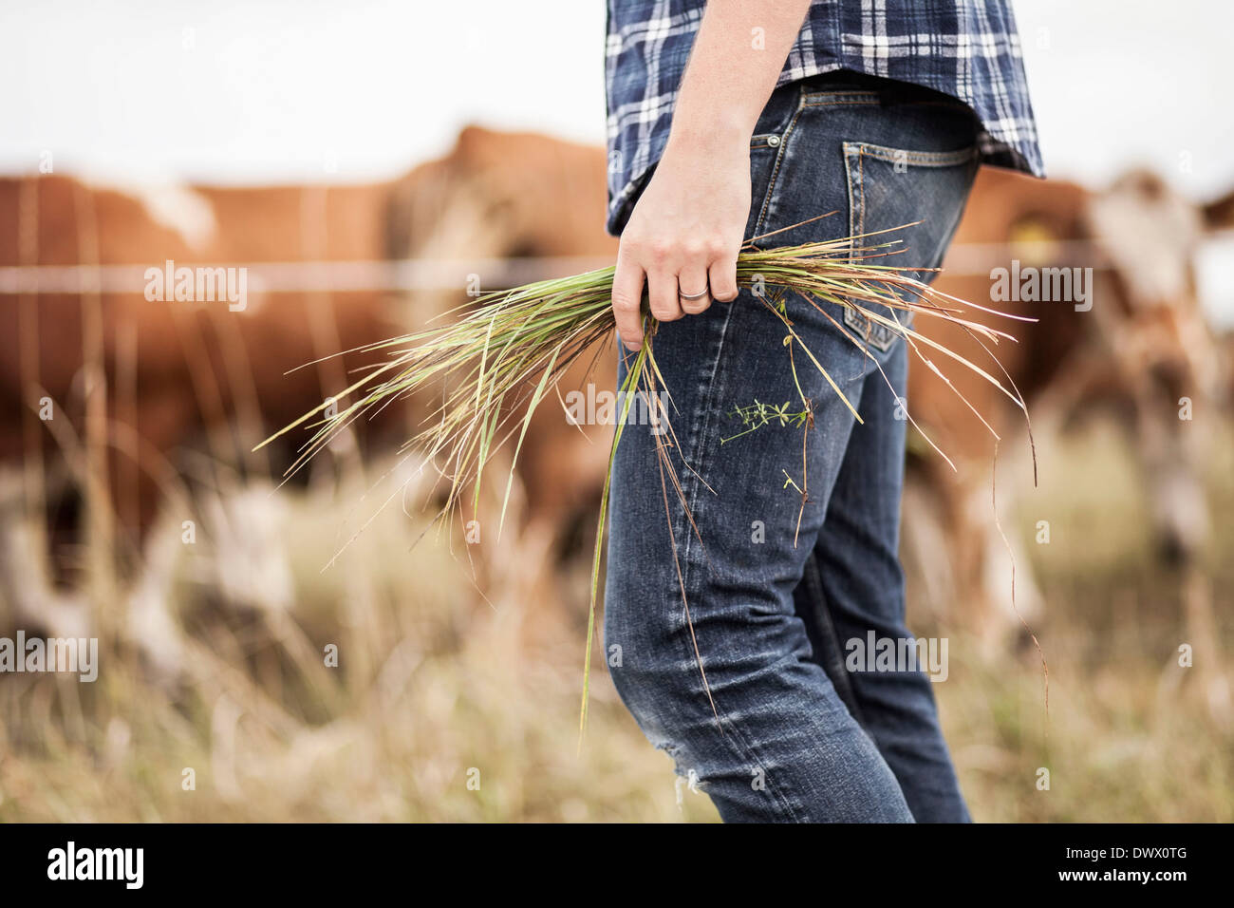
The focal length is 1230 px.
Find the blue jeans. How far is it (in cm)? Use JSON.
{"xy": [753, 505], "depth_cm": 88.6}
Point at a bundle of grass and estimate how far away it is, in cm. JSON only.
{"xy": [578, 317], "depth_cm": 97.8}
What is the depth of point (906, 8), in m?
0.893
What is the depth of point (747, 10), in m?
0.824
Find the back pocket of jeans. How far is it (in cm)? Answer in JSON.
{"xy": [904, 214], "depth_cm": 91.7}
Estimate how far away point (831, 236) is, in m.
0.896
